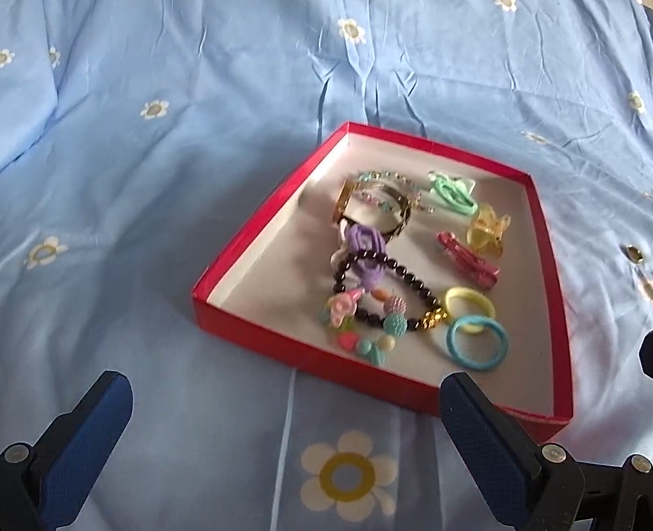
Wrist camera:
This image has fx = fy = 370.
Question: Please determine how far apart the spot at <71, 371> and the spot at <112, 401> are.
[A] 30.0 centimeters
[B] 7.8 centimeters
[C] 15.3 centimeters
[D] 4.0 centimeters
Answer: C

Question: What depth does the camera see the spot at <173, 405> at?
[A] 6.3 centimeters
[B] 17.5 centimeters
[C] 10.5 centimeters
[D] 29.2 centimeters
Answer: B

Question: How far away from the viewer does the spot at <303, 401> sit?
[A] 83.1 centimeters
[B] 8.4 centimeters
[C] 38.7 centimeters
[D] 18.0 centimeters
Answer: D

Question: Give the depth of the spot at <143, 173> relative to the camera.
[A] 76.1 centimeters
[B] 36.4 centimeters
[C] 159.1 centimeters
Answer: B

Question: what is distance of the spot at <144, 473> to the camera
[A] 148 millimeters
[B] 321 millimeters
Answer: A

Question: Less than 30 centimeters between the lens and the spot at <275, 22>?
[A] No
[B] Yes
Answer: A

